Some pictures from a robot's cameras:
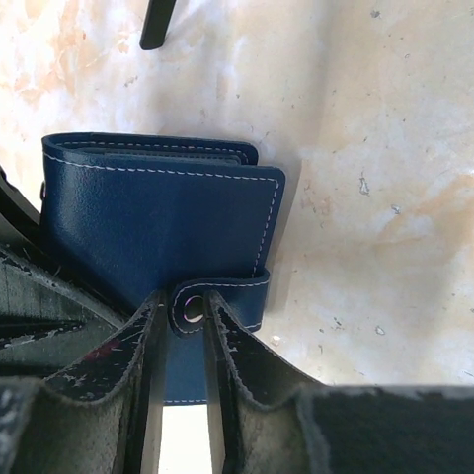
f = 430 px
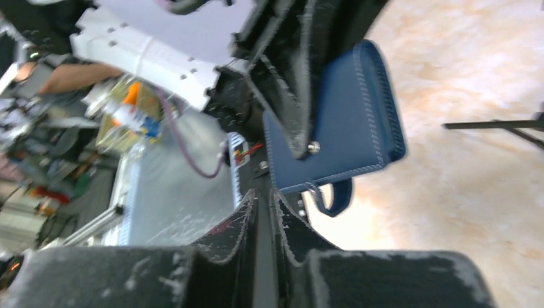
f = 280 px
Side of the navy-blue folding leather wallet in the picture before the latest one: left.
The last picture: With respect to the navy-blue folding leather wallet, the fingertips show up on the left side of the frame.
